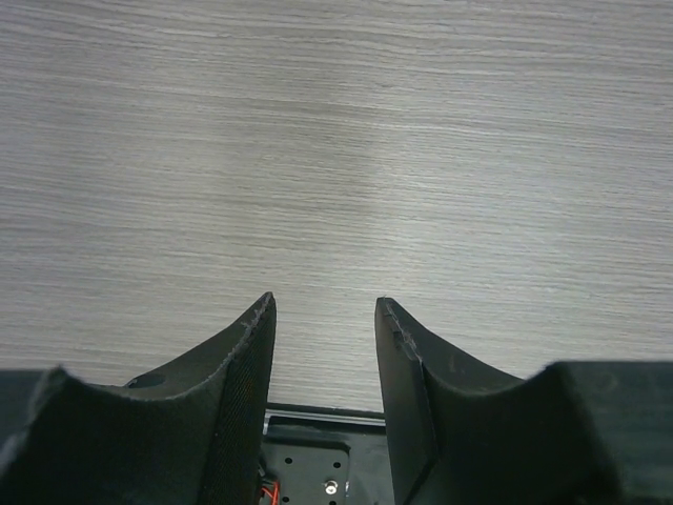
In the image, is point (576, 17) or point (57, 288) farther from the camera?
point (57, 288)

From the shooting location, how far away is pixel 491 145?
0.914 ft

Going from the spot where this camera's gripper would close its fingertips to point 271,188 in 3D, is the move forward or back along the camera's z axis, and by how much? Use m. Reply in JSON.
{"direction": "forward", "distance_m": 0.140}

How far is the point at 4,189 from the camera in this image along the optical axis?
0.293 meters

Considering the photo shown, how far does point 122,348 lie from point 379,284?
0.208 m

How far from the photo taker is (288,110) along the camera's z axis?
276mm

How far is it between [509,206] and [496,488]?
0.874 feet

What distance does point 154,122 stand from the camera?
0.915 feet

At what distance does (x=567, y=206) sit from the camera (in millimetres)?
288

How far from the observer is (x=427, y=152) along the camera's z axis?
281mm

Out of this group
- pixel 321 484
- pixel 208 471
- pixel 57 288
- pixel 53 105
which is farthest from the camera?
pixel 321 484

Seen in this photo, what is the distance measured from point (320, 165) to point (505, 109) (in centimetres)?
12.9

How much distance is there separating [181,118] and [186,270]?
0.108 m

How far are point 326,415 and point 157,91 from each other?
0.893ft

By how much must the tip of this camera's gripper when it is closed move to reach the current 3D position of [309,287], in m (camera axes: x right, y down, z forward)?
(-0.017, 0.006, 0.158)

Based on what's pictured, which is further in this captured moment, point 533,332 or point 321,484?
point 321,484

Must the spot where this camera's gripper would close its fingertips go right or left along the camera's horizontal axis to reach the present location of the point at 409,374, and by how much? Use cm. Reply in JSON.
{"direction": "right", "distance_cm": 1.8}

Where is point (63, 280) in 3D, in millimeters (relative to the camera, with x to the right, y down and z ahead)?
(-208, 19, 310)

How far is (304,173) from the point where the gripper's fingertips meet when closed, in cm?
15.7

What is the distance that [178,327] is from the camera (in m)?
0.318

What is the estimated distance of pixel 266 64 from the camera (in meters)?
0.268

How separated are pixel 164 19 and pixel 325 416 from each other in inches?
12.18

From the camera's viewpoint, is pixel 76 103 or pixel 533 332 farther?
pixel 533 332

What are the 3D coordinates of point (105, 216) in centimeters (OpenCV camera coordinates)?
(-16.8, -2.8, 29.7)

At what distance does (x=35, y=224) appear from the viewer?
0.981 ft

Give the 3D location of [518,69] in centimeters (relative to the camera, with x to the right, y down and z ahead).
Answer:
(11.8, -12.0, 26.6)

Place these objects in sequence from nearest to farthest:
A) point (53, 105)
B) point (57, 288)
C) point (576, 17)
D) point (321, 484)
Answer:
point (576, 17), point (53, 105), point (57, 288), point (321, 484)
